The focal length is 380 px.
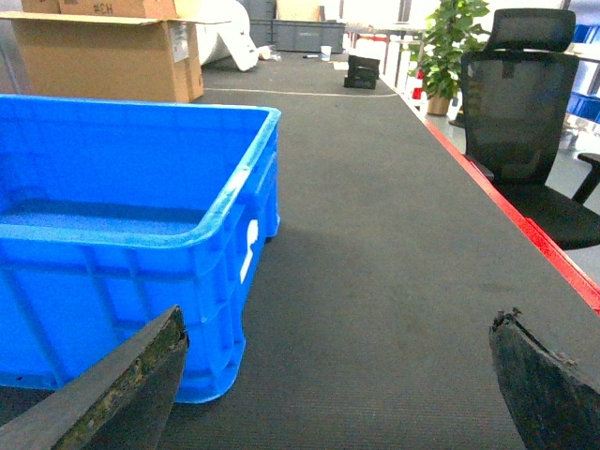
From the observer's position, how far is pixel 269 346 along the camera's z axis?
368 mm

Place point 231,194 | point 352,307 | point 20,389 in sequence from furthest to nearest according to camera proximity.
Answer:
point 352,307
point 20,389
point 231,194

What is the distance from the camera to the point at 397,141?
3.232 ft

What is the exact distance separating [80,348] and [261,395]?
0.486 ft

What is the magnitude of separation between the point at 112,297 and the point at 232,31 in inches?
74.55

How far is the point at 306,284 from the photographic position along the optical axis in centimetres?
45.2

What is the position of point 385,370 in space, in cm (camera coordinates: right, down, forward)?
(7.4, 12.8, 34.8)

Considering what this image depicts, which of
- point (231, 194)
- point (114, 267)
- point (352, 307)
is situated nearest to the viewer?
point (114, 267)

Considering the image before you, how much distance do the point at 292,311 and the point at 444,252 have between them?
0.813 feet

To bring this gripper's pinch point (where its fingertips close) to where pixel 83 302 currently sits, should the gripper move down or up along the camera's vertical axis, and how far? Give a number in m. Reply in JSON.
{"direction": "down", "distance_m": 0.025}

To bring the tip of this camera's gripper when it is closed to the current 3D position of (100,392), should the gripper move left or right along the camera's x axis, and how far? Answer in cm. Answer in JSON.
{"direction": "left", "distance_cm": 4.8}

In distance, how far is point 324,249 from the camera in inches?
20.51

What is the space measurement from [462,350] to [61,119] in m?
0.578

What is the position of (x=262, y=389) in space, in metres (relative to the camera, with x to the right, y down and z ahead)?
(-0.038, 0.138, 0.330)

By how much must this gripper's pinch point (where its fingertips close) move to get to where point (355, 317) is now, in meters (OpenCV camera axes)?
(0.045, 0.069, 0.307)

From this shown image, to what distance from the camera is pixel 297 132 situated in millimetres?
1007

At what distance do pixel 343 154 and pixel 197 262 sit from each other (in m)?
0.696

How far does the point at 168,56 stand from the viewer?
1087 mm

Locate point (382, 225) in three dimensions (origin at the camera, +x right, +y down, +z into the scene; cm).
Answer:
(12.1, -1.1, 59.1)

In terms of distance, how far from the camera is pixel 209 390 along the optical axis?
0.305 meters

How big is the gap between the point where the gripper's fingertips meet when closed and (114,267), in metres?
0.193

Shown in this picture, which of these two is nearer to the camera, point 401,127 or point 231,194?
point 231,194

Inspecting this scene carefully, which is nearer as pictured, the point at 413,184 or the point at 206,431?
the point at 206,431

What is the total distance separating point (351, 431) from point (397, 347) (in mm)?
102

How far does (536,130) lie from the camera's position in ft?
5.538

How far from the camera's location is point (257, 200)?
35.7cm

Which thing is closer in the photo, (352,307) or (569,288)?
(352,307)
